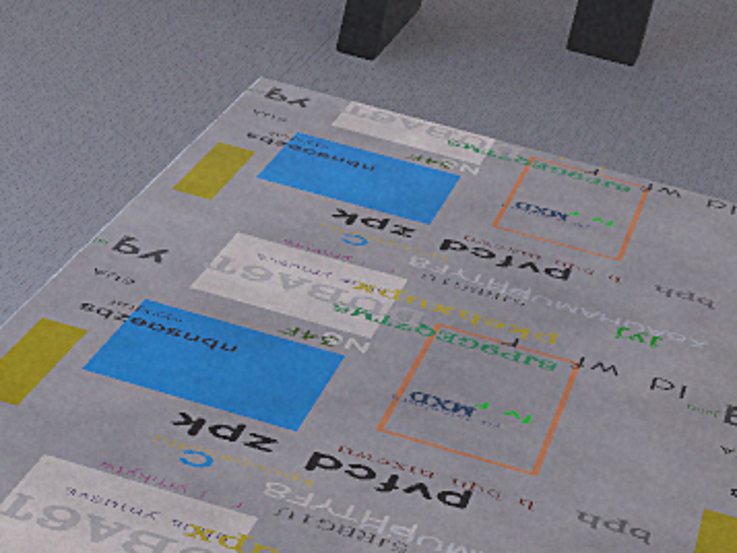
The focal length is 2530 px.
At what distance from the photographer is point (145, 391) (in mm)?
861

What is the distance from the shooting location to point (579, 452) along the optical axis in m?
0.892

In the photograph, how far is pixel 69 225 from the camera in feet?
8.939

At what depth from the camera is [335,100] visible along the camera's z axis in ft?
4.004

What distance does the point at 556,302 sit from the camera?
1.027 meters

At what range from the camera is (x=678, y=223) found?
45.43 inches
